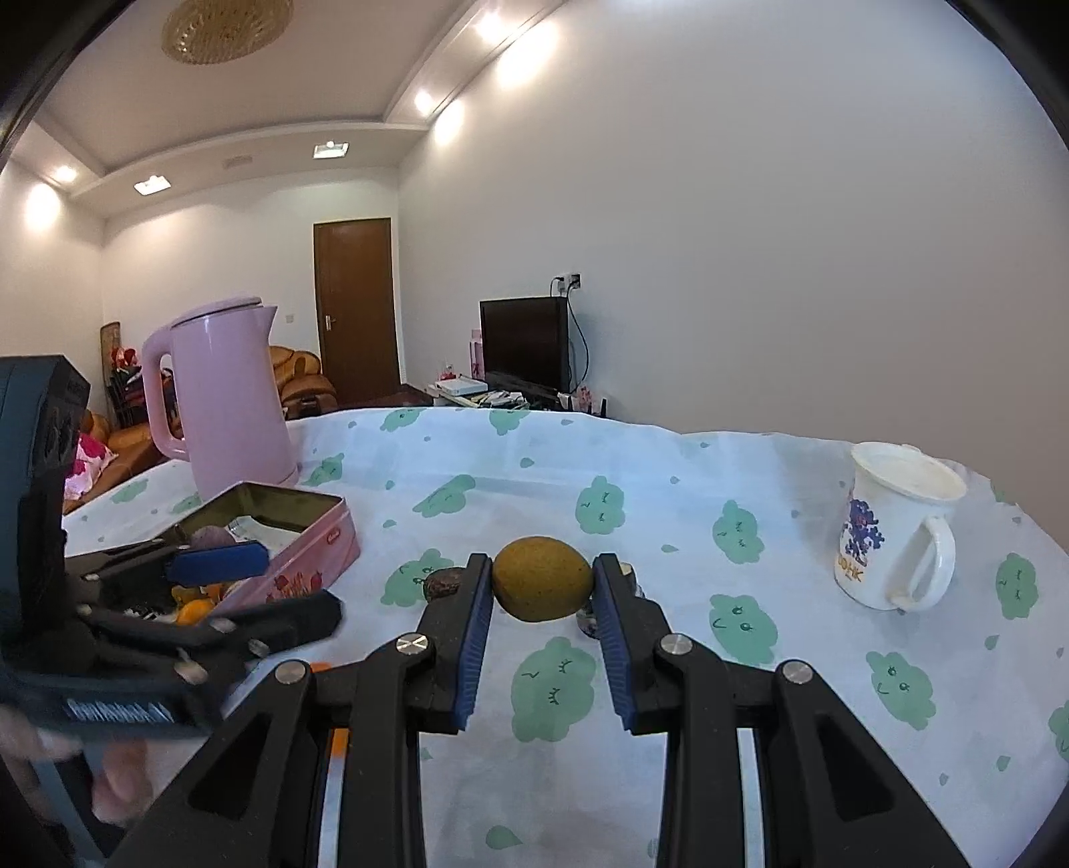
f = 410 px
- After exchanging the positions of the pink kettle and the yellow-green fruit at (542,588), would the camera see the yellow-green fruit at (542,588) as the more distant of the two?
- yes
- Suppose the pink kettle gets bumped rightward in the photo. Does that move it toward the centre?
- yes
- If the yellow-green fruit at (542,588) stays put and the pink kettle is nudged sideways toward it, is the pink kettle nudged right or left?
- right
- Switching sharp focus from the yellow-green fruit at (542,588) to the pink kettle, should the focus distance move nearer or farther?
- farther
